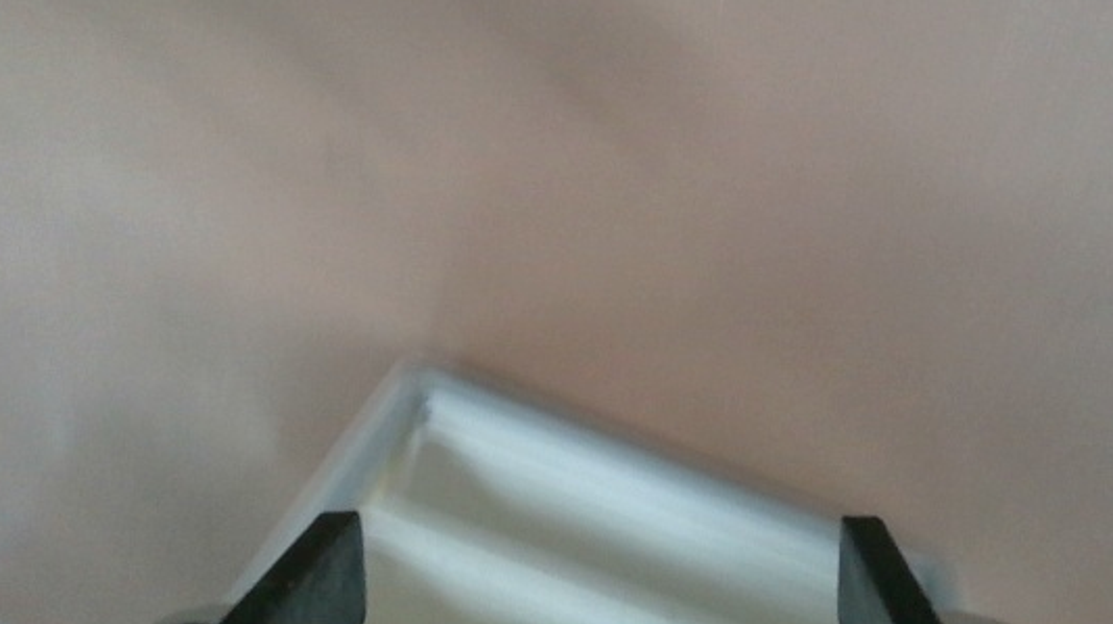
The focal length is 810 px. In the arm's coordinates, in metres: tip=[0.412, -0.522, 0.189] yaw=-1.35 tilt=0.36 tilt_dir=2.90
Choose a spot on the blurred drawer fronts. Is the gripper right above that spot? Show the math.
Blurred drawer fronts: at (606, 560)
Spot straight below the gripper: (702, 221)
Error right in the picture ≈ -0.043 m
Error up in the picture ≈ -0.174 m
Picture right, in the arm's axes = (cos(yaw), sin(yaw)) = (cos(-1.35), sin(-1.35)) = (0.219, -0.976)
Picture up, in the arm's axes = (-sin(yaw), cos(yaw)) = (0.976, 0.219)
Move = error right × picture right + error up × picture up = -0.043 × (0.219, -0.976) + (-0.174) × (0.976, 0.219) = (-0.179, 0.004) m
New position = tip + move = (0.412, -0.522) + (-0.179, 0.004) = (0.233, -0.518) m
Length of the move = √((-0.179)² + 0.004²) = 0.179 m
Lined up (within 0.02 m)? 0.179 ≥ 0.02, so no
